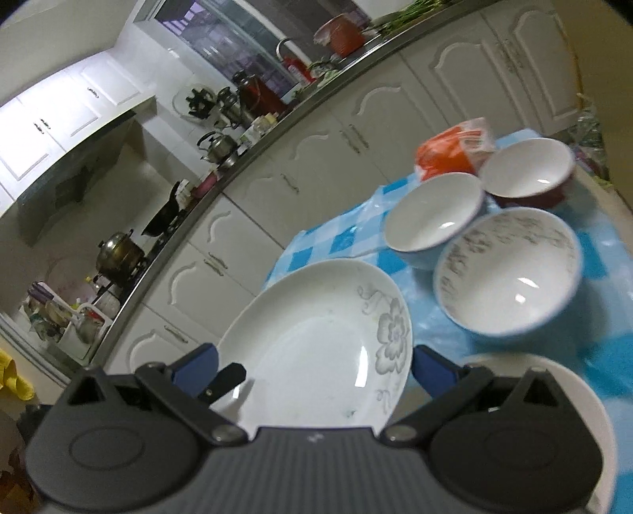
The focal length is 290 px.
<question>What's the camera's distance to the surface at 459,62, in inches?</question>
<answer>30.4 inches</answer>
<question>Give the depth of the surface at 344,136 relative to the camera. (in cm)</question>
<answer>113.0 centimeters</answer>
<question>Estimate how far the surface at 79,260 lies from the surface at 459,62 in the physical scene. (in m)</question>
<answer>1.956 meters</answer>
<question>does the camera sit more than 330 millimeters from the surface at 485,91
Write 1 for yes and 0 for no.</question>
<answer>1</answer>
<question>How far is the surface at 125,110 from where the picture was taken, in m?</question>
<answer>1.197 meters</answer>
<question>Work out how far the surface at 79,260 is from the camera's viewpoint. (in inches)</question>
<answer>47.2 inches</answer>
